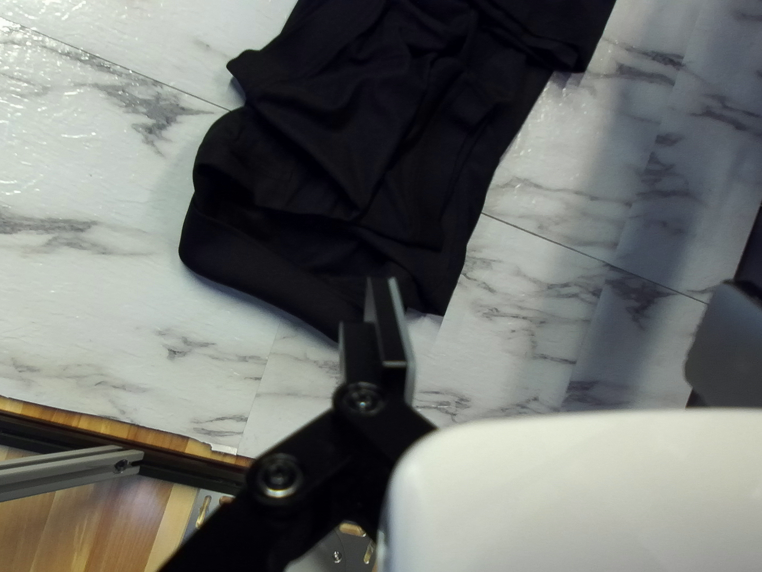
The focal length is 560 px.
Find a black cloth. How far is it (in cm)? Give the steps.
Pixel: (391, 86)
Opposite edges: (238, 56), (490, 177)
Size in the image = sqrt((490 - 238)^2 + (177 - 56)^2) = 280 px
Real size ≈ 24.1 cm
Depth = focal length * real size / size in the image = 560 * 24.1 / 280 = 48.2 cm
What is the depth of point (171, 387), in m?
0.468
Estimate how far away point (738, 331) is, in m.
0.132
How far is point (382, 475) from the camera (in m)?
0.091
